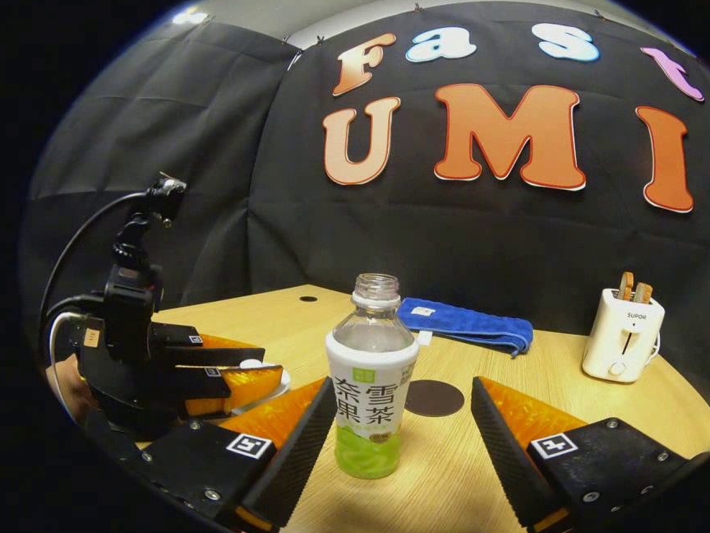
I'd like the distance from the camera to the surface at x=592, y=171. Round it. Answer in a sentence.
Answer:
The z-distance from the camera to the surface at x=592, y=171 is 33 cm.
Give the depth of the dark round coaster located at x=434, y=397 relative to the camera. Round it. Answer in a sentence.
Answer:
The dark round coaster located at x=434, y=397 is at a depth of 30 cm.
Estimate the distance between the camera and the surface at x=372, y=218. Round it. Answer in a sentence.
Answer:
From the viewpoint of this photo, the surface at x=372, y=218 is 69 cm away.
